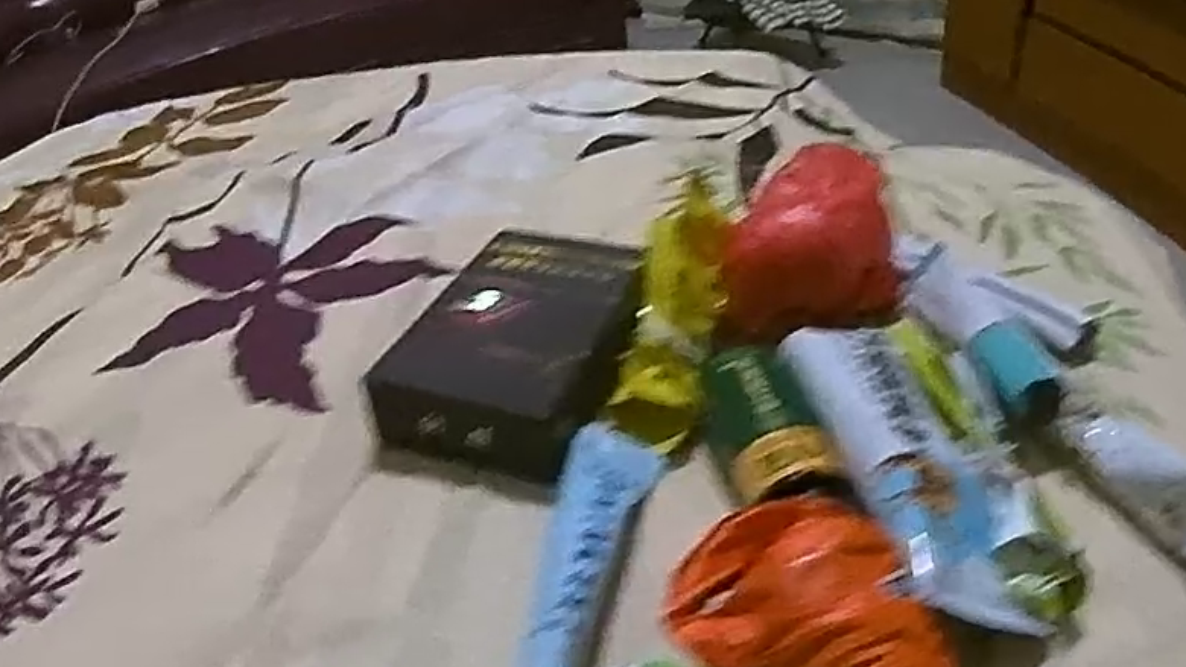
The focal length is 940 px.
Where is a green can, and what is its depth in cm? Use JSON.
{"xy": [770, 444], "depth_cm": 22.1}
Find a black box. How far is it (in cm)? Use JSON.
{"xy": [516, 348], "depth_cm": 24.9}
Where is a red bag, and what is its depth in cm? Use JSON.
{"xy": [812, 245], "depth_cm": 26.9}
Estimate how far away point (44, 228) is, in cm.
37.0
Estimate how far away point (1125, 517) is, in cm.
22.4
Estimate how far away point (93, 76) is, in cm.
151.8
